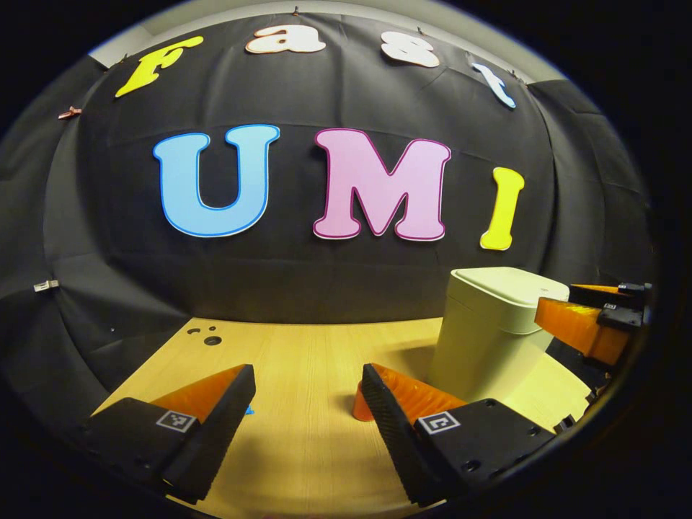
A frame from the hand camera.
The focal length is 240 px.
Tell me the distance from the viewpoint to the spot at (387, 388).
0.113 m

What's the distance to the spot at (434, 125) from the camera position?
0.507 m

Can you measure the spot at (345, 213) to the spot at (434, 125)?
0.391 m

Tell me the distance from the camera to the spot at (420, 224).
0.584 m

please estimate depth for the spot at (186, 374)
0.368 m

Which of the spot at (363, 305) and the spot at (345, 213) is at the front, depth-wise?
the spot at (345, 213)

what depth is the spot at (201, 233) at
0.493 m

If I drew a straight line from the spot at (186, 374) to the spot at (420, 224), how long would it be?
0.714 m

